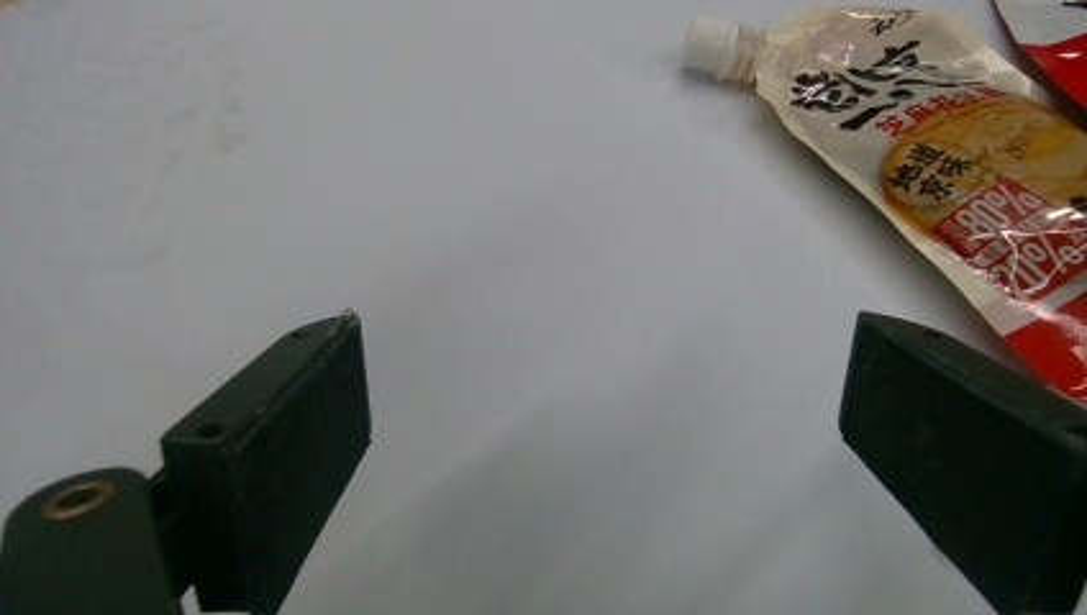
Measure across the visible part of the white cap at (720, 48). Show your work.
Physical size ≈ 2.5 cm
Edge pixels: (688, 40), (755, 58)
Size in pixels = √((755 − 688)² + (58 − 40)²) = 69 px
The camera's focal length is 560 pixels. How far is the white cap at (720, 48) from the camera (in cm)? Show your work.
Depth = focal length × physical size ÷ size in pixels = 560 × 2.5 ÷ 69 = 20.3 cm
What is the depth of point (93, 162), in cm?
21.0
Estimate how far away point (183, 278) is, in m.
0.176
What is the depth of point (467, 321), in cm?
15.9
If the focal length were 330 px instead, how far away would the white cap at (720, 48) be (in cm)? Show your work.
Depth = focal length × physical size ÷ size in pixels = 330 × 2.5 ÷ 69 = 12.0 cm
